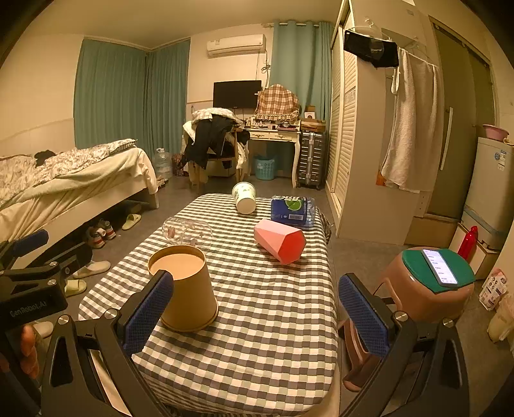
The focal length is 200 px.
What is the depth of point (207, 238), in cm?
42.6
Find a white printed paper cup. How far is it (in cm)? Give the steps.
Pixel: (243, 191)
Edges: (234, 198), (255, 197)
Size in pixels = √((255 - 234)² + (198 - 197)²) = 21 px
Real size ≈ 5.8 cm
Depth = focal length × real size / size in pixels = 200 × 5.8 / 21 = 55.2 cm
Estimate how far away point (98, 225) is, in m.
1.17
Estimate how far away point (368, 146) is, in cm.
108.0
